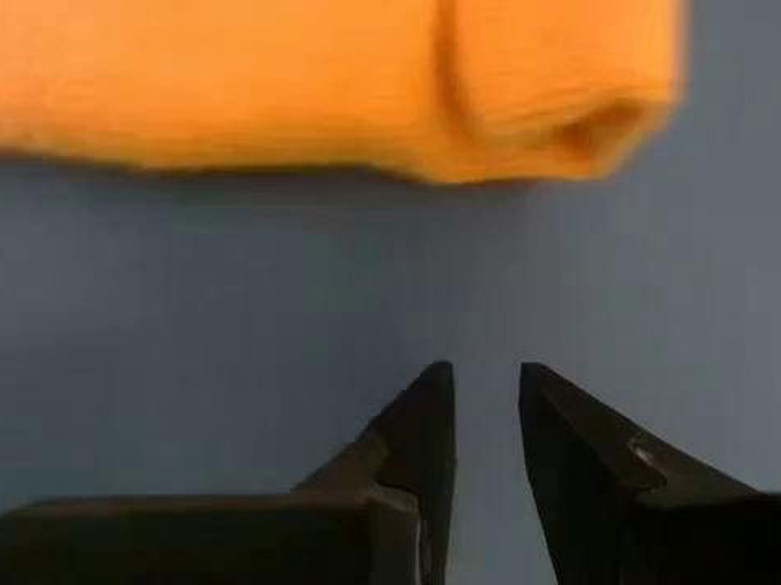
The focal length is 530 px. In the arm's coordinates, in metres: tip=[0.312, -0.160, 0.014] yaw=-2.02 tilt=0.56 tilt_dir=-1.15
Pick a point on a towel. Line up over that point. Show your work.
Towel: pixel (438, 90)
Going straight down, the gripper lands at: (471, 386)
Gap right in the picture ≈ -0.010 m
Gap up in the picture ≈ 0.063 m
Picture right, in the arm's axes = (cos(yaw), sin(yaw)) = (cos(-2.02), sin(-2.02)) = (-0.434, -0.901)
Picture up, in the arm's axes = (-sin(yaw), cos(yaw)) = (0.901, -0.434)
Move = gap right × picture right + gap up × picture up = -0.010 × (-0.434, -0.901) + 0.063 × (0.901, -0.434) = (0.061, -0.018) m
New position = tip + move = (0.312, -0.160) + (0.061, -0.018) = (0.373, -0.178) m
Length of the move = √(0.061² + (-0.018)²) = 0.064 m
Already lined up (within 0.02 m)? 0.064 ≥ 0.02, so no
